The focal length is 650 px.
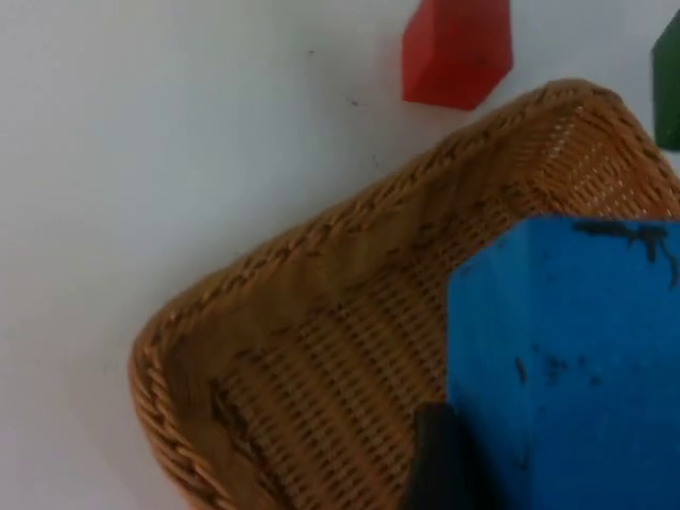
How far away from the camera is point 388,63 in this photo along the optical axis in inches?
16.03

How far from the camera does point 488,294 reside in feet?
0.339

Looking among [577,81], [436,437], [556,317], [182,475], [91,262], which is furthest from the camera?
[577,81]

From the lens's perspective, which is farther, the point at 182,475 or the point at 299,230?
the point at 299,230

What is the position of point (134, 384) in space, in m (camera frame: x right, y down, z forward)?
(-0.082, 0.046, 0.256)

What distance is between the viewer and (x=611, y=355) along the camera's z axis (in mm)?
85

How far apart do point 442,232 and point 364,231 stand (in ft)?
0.247

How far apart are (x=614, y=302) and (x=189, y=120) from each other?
31.5 cm

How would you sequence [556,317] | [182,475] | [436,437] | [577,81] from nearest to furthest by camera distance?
[556,317] < [436,437] < [182,475] < [577,81]

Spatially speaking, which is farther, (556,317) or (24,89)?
(24,89)

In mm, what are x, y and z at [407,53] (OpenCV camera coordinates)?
(39, -131, 401)

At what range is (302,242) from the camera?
0.291 m

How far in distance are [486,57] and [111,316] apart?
242 mm

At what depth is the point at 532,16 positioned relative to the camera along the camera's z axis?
17.56 inches

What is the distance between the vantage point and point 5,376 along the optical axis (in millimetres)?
302

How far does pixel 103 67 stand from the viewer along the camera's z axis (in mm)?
360

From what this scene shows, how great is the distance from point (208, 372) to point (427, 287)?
127mm

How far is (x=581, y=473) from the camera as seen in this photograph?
0.280 feet

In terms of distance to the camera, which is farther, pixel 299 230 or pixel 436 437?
pixel 299 230

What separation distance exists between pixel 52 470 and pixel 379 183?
0.198 m

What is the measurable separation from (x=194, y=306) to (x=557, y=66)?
0.991 feet

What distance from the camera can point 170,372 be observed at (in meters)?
0.265

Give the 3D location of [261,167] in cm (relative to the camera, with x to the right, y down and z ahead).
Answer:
(-4.6, -5.6, 36.5)
